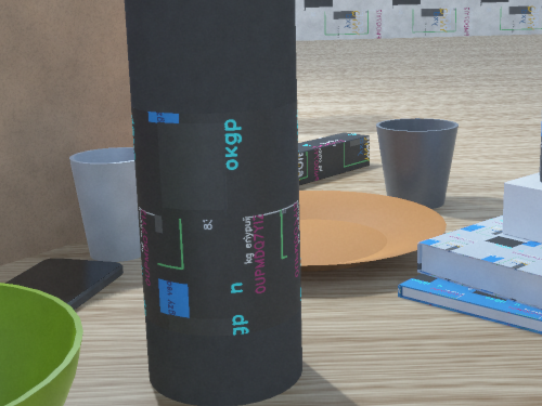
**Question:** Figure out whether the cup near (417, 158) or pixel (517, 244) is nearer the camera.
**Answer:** Pixel (517, 244)

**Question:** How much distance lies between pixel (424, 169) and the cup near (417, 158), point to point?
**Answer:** 1.3 centimeters

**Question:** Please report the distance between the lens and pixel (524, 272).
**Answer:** 53.2 centimeters

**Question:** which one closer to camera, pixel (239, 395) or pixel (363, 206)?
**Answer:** Pixel (239, 395)

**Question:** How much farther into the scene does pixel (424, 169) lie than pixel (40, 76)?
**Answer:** 11.0 centimeters

